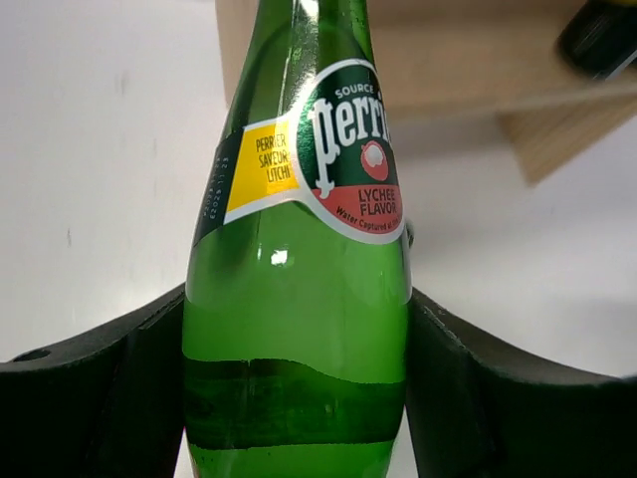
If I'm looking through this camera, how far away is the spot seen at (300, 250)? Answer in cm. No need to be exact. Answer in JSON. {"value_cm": 9}
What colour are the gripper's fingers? The gripper's fingers are black.
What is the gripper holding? It is holding a green glass Perrier bottle.
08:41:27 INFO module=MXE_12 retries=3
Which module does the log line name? MXE_12
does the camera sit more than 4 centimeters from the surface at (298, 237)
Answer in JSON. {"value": true}
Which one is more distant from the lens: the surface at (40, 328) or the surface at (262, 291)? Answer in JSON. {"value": "surface at (40, 328)"}
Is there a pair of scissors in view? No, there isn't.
